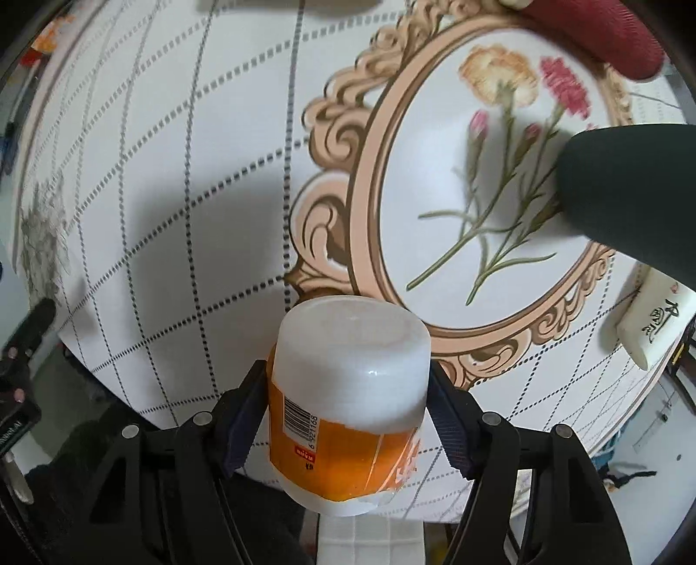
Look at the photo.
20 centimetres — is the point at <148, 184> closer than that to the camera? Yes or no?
Yes.

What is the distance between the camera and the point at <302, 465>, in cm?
It's about 8.3 centimetres away.

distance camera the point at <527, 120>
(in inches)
3.5 inches.

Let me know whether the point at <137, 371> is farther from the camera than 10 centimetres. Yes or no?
Yes.

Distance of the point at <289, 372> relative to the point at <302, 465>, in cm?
The distance is about 3.7 centimetres.

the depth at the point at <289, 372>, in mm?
It's 84 millimetres away.

